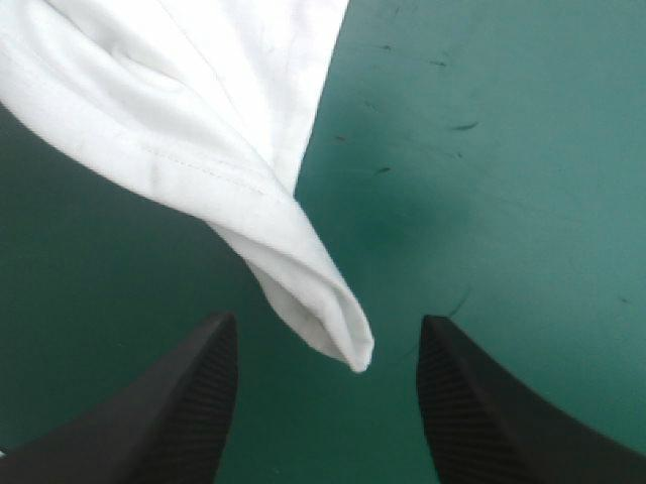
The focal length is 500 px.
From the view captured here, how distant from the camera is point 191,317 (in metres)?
0.193

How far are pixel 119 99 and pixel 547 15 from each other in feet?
0.461

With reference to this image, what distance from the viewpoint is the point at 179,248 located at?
0.613ft

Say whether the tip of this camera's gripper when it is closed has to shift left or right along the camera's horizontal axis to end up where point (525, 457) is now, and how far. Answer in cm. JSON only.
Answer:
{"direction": "right", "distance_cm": 2.5}

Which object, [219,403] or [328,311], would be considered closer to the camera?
[219,403]

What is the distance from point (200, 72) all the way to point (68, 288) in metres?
0.098

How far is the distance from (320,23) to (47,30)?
3.41 inches

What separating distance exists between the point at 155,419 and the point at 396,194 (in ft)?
0.399

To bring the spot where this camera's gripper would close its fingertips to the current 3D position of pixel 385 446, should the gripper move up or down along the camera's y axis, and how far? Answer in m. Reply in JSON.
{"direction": "down", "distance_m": 0.059}

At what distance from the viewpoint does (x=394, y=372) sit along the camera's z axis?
0.633ft

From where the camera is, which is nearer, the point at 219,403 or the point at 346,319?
the point at 219,403

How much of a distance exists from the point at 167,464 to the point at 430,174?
12.9cm

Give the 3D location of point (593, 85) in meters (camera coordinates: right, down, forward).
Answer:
(0.090, -0.044, 0.167)

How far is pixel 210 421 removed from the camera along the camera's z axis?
0.328 feet

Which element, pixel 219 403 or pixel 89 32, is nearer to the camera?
pixel 219 403

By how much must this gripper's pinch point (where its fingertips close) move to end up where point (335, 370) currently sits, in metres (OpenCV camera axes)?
(0.004, 0.027, 0.072)

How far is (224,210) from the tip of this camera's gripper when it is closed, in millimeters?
52

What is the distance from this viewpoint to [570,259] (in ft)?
0.589

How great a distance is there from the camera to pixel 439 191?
0.177 metres

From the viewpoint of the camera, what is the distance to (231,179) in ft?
0.499

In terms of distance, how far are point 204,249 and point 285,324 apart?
0.137 ft

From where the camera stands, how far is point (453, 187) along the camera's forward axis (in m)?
0.176

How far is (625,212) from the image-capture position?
0.175 metres

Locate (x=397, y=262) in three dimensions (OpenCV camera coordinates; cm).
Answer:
(2.8, 1.6, 18.3)

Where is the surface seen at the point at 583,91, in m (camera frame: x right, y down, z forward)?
(0.087, -0.042, 0.167)
